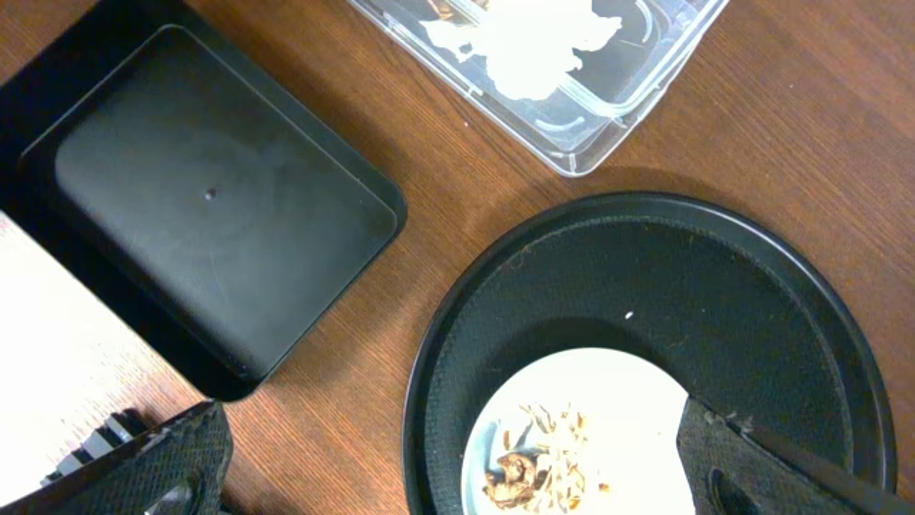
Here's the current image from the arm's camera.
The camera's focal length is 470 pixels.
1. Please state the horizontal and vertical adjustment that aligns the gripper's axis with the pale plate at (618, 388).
120 mm right / 167 mm down
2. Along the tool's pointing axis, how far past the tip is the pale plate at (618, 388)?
198 mm
